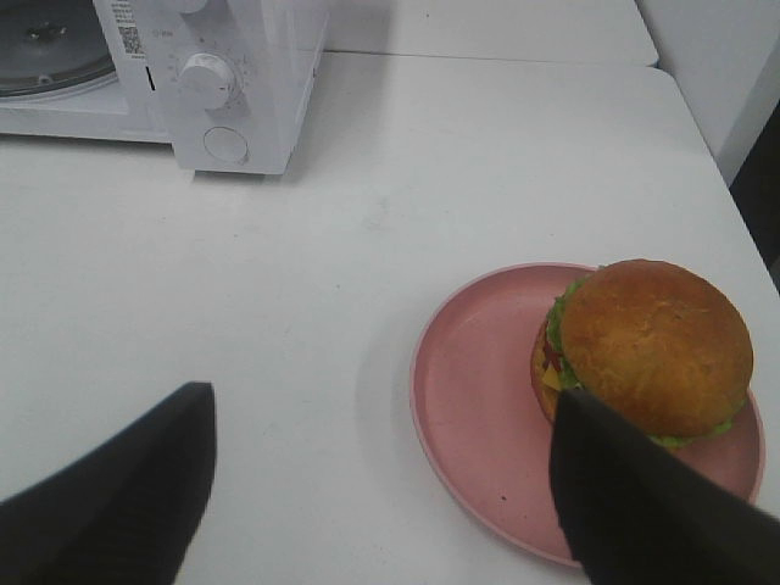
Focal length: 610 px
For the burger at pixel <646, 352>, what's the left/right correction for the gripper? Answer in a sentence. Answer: Laterally, the burger at pixel <646, 352> lies away from the gripper tips by 136 millimetres to the right.
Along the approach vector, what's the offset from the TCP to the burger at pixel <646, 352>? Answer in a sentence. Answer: The axial distance from the jaws to the burger at pixel <646, 352> is 178 millimetres.
